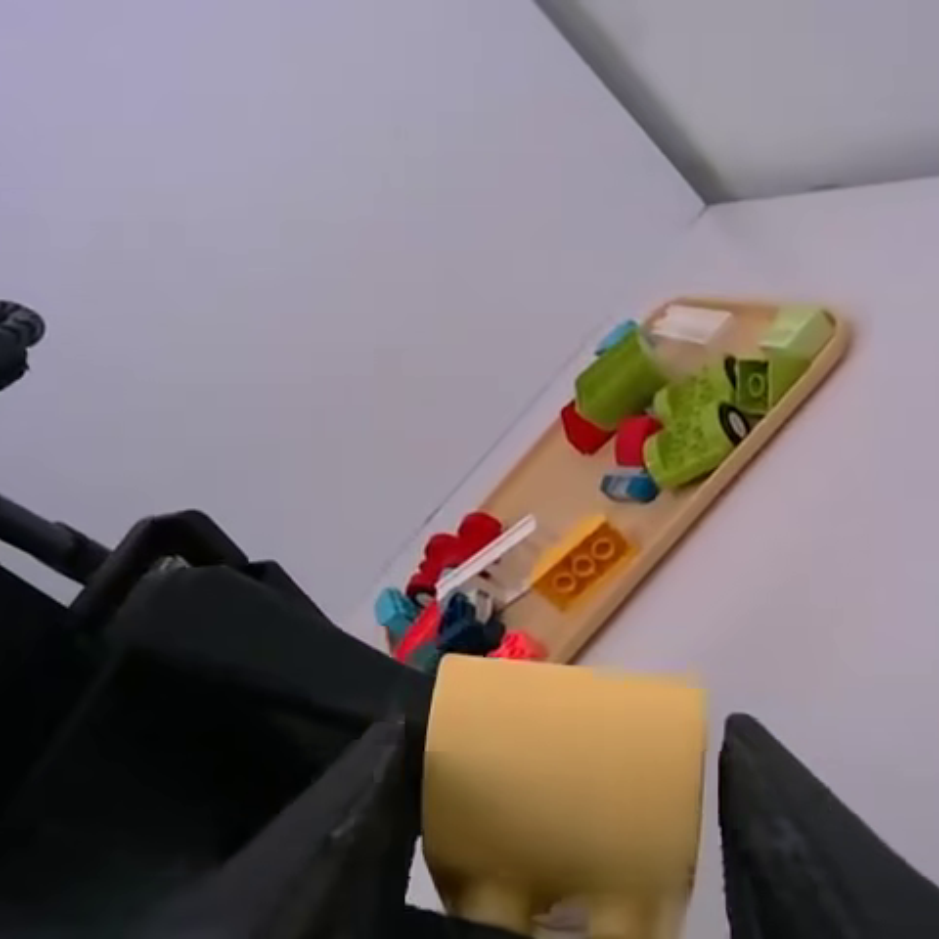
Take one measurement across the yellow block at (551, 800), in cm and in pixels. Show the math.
Physical size ≈ 3.1 cm
Edge pixels: (423, 791), (700, 811)
Apparent size = sqrt((700 - 423)^2 + (811 - 791)^2) = 278 px
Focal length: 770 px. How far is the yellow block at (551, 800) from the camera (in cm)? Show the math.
Distance from the camera = focal length * physical size / apparent size = 770 * 3.1 / 278 = 8.6 cm
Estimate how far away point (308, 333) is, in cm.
70.7
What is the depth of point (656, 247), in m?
0.80
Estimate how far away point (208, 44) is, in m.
0.63
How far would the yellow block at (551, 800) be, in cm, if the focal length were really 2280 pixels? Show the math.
Distance from the camera = focal length * physical size / apparent size = 2280 * 3.1 / 278 = 25.4 cm
